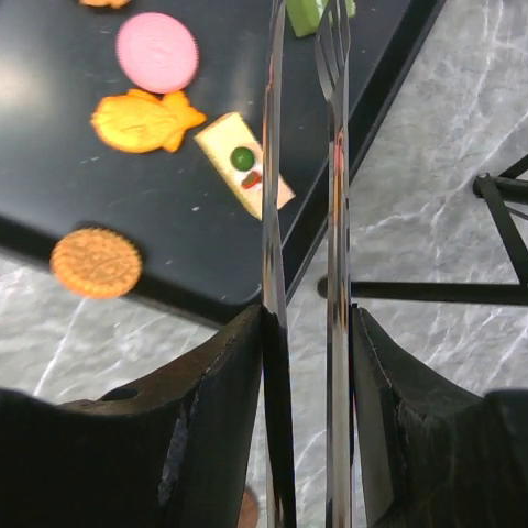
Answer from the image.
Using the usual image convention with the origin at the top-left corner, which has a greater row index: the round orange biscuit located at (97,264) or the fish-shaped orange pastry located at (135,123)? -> the round orange biscuit
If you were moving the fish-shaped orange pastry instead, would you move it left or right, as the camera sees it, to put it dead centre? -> right
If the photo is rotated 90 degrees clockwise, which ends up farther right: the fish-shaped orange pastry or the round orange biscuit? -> the fish-shaped orange pastry
